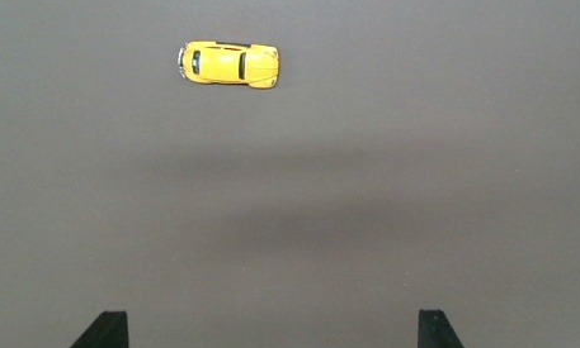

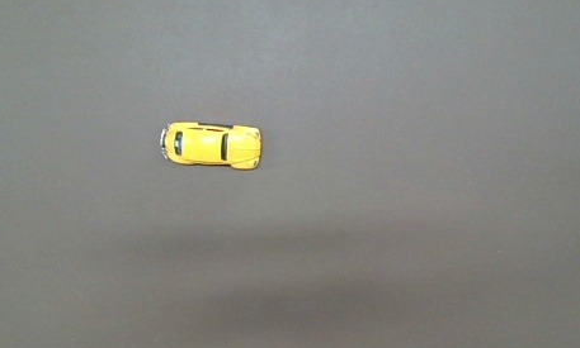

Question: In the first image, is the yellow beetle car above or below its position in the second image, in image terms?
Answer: above

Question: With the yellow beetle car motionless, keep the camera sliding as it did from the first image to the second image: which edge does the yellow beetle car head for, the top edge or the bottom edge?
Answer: the bottom edge

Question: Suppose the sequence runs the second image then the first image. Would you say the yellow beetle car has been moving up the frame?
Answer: yes

